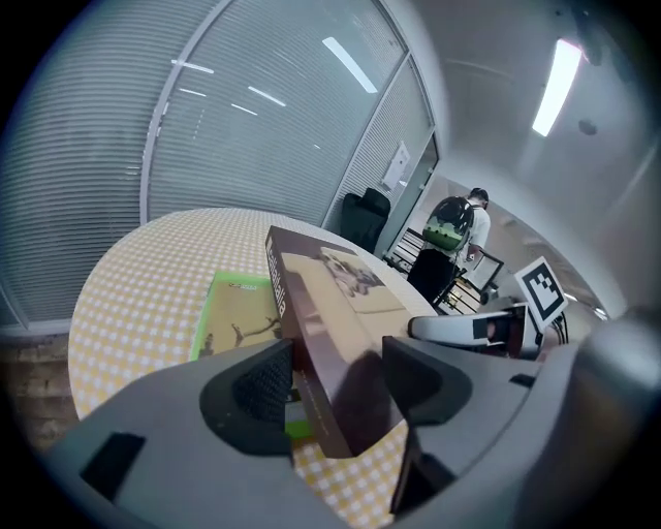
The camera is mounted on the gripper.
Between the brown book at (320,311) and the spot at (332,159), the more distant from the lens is the spot at (332,159).
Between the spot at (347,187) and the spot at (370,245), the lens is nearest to the spot at (347,187).
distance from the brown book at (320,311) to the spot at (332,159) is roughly 41.8 inches
